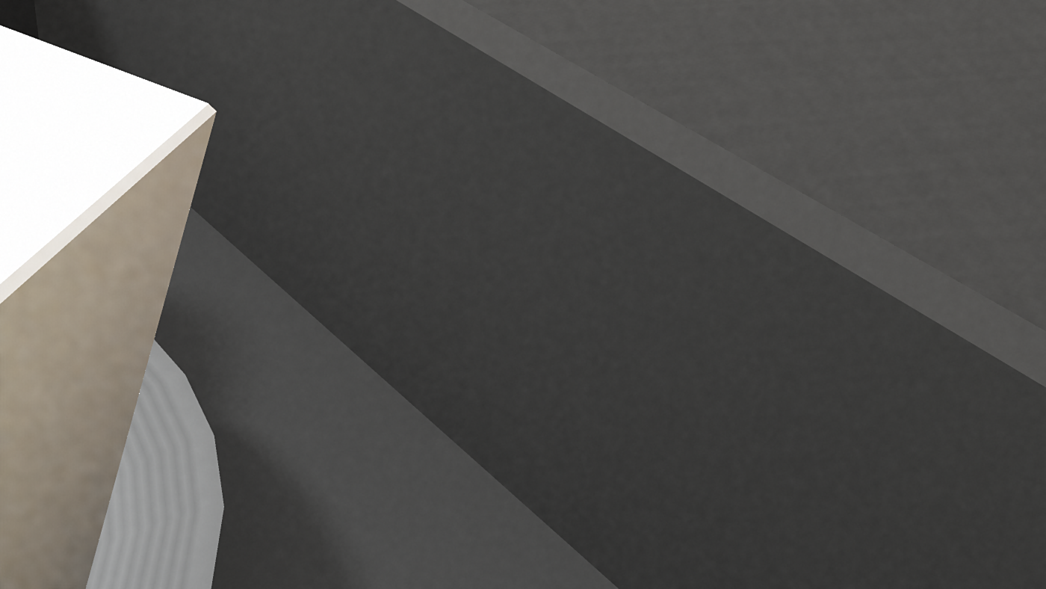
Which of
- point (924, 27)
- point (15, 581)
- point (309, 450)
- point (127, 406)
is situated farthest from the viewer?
point (924, 27)

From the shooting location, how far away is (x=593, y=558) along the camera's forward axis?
27.4cm

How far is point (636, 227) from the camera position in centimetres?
24.1

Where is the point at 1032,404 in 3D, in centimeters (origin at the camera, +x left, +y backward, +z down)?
(-5.3, -18.9, 1.1)

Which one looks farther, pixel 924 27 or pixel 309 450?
pixel 924 27

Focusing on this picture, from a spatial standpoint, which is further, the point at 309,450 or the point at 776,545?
the point at 309,450

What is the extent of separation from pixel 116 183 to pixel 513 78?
10.7 centimetres

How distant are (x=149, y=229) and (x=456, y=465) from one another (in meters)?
0.132

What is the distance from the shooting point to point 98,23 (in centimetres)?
39.0

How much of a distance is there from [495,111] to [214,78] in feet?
0.330

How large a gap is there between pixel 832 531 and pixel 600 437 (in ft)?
0.160

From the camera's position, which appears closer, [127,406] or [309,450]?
[127,406]

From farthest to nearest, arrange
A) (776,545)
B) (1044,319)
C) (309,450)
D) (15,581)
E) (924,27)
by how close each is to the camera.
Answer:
(924,27) → (1044,319) → (309,450) → (776,545) → (15,581)

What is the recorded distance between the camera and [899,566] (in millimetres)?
214

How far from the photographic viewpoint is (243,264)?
353 mm

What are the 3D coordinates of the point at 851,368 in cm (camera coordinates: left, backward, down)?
(-3.8, -21.2, 0.9)

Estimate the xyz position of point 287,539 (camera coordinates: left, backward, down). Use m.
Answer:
(0.036, -0.279, 0.037)

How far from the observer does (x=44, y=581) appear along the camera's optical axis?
183mm

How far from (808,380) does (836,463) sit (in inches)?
0.41

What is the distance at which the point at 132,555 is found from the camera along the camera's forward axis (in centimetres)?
25.0

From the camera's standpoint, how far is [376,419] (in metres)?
0.308

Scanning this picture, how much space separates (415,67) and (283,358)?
0.069 meters

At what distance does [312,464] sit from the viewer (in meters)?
0.296
